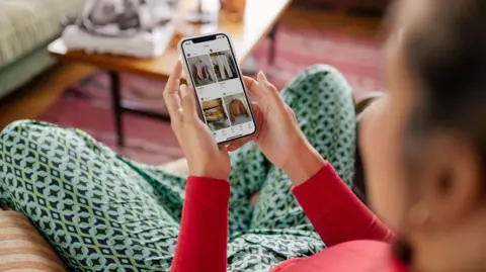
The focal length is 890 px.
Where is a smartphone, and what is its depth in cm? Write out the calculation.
Location: (218, 86)
Edge pixels: (198, 36), (238, 139)
Size in the image = √((238 − 198)² + (139 − 36)²) = 110 px
Actual size ≈ 13.8 cm
Depth = focal length × actual size ÷ size in the image = 890 × 13.8 ÷ 110 = 111.7 cm
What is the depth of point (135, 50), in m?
1.61
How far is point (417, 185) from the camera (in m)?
0.69
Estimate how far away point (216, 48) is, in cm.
115.3
